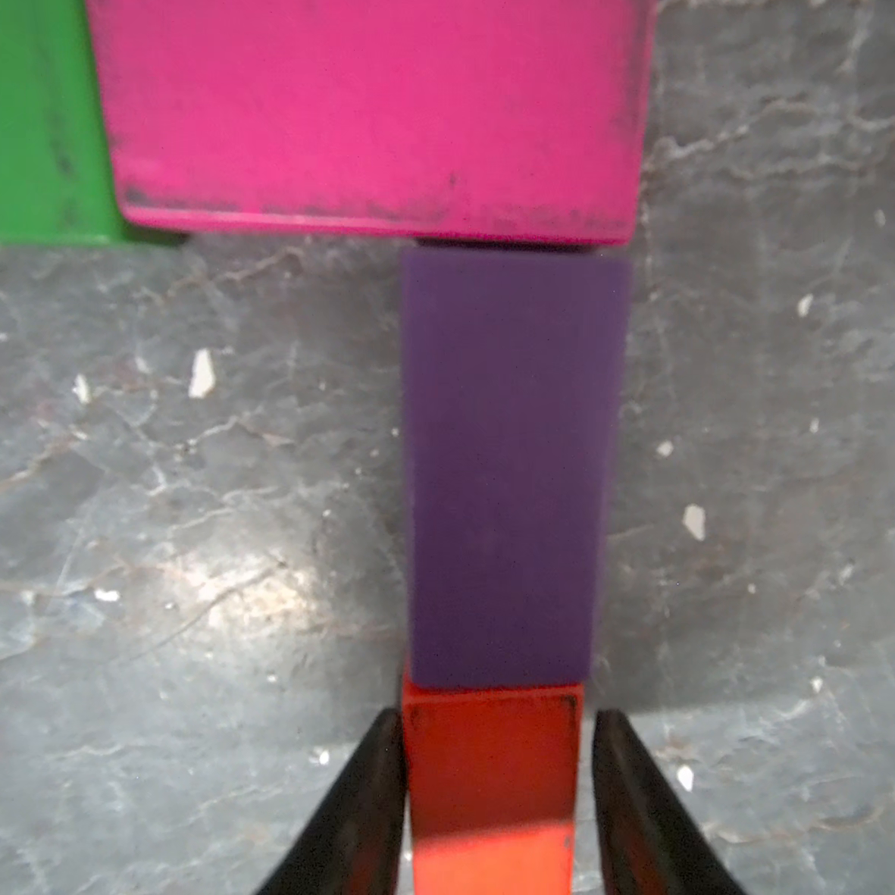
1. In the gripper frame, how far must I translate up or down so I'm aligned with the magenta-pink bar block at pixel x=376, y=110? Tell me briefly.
Estimate: 9.3 cm up.
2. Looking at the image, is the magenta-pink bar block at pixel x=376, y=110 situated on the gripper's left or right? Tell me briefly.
Confirmed: left.
